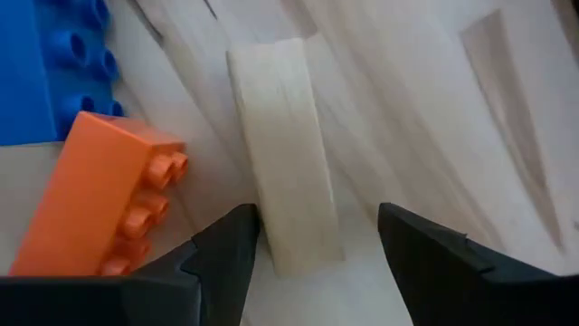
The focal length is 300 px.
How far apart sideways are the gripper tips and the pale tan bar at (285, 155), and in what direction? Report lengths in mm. Left by 13mm
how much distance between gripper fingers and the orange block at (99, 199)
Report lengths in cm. ~7.0cm
